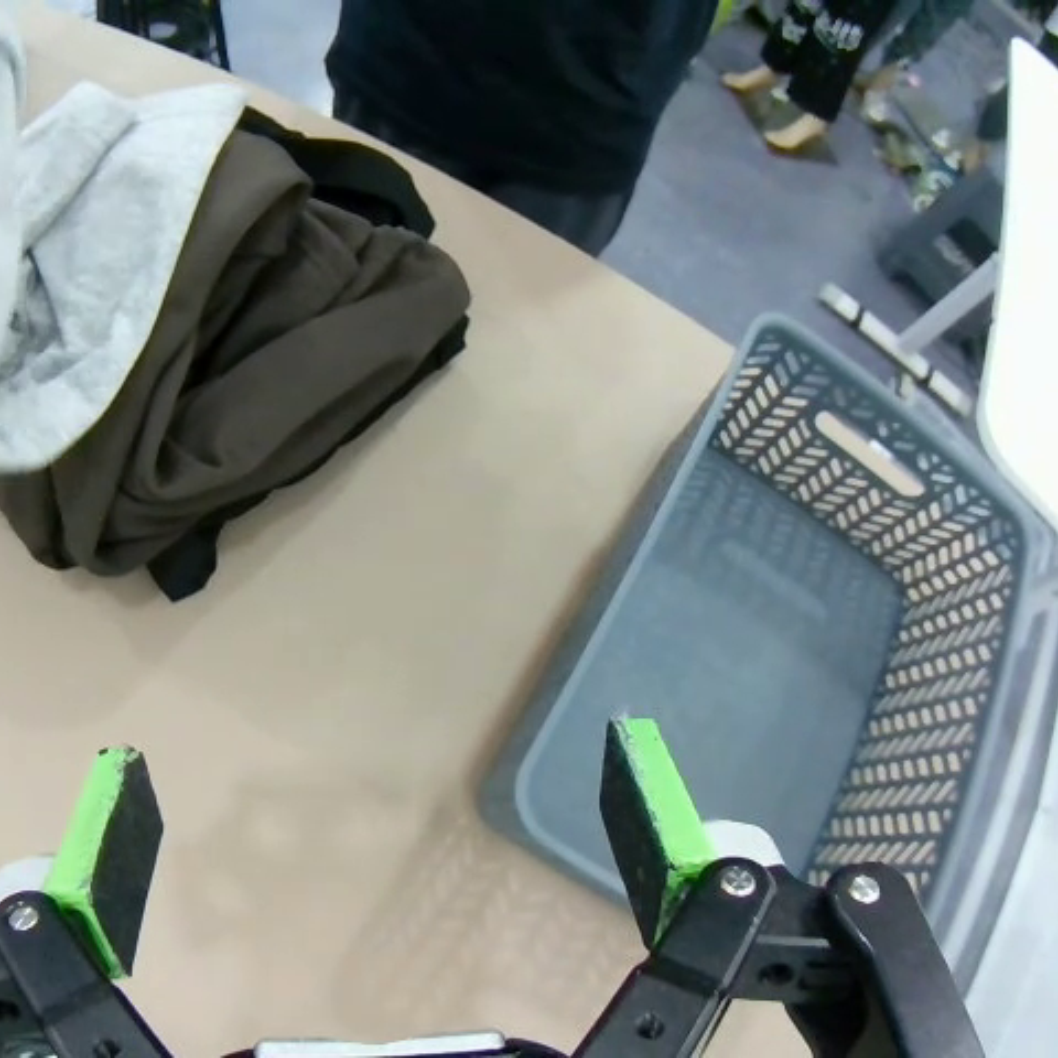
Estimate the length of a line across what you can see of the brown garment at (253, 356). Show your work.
Actual size: about 21.1 cm
Edges: (97, 572), (355, 217)
Size in the image = sqrt((355 - 97)^2 + (572 - 217)^2) = 439 px
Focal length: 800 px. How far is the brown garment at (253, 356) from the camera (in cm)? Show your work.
Depth = focal length * actual size / size in the image = 800 * 21.1 / 439 = 38.5 cm
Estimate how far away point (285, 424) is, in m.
0.35
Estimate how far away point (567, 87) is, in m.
0.56
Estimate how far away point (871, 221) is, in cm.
192.1
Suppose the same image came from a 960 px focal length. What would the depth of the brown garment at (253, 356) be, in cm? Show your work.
Depth = focal length * actual size / size in the image = 960 * 21.1 / 439 = 46.1 cm
